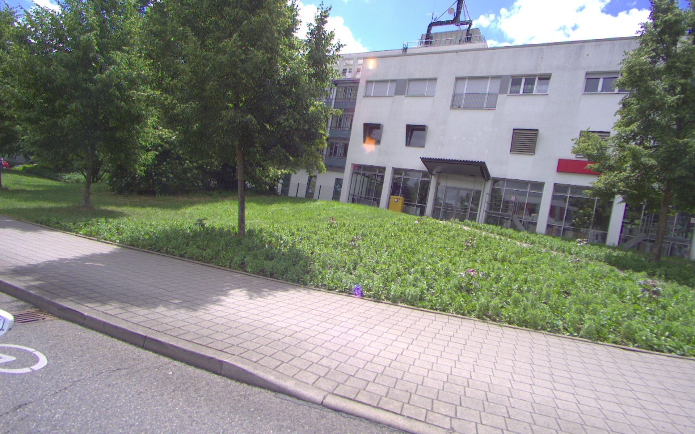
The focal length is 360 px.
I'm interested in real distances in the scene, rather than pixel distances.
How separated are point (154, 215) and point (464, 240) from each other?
12394mm

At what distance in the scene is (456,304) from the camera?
626 centimetres

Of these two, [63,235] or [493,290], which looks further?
[63,235]

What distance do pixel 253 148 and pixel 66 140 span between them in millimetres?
9126

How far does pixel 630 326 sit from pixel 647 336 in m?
0.29

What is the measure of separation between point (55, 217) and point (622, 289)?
1621 centimetres

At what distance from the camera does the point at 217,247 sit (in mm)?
8668

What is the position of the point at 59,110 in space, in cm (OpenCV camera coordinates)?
(-1007, -389, 1243)

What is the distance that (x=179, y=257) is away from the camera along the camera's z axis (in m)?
8.31

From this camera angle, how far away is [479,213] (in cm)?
2459

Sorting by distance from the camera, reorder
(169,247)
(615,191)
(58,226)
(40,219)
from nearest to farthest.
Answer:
(169,247) < (58,226) < (40,219) < (615,191)

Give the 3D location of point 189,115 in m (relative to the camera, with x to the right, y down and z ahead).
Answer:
(-4.47, -3.00, 9.99)

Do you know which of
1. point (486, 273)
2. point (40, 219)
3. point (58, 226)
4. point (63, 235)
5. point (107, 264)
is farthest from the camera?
point (40, 219)

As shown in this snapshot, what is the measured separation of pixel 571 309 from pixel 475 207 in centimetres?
2349

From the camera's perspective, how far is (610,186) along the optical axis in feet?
41.0

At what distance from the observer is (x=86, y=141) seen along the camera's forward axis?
13.3 m

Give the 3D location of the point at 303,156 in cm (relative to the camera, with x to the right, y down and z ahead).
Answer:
(-124, -186, 976)

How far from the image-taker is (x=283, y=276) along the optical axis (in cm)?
740

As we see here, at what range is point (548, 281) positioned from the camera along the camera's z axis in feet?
27.0

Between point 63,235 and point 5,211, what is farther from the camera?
point 5,211

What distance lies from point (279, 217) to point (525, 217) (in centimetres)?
1766

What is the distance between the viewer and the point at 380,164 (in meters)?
28.6

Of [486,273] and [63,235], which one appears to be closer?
[486,273]
